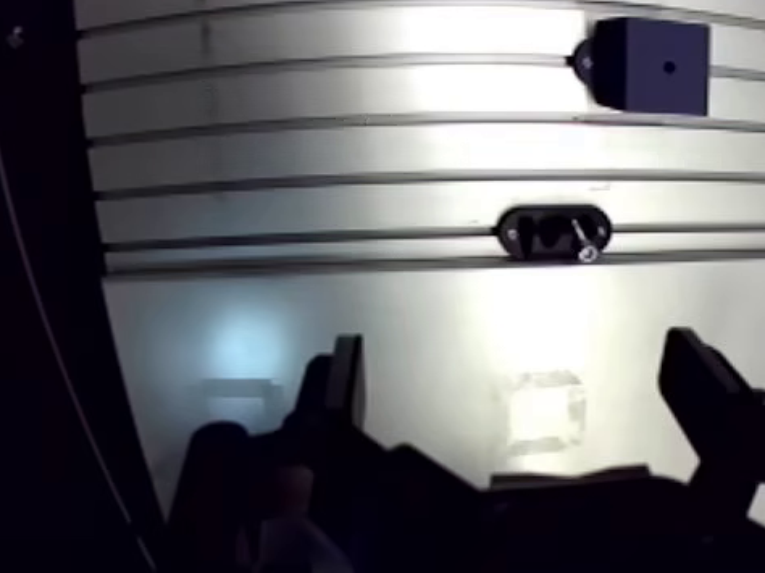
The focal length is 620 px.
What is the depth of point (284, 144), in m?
0.508
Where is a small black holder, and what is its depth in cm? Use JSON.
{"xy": [531, 233], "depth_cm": 52.7}
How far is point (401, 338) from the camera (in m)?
0.561
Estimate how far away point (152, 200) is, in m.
0.520
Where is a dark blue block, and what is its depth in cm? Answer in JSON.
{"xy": [647, 86], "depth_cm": 43.0}
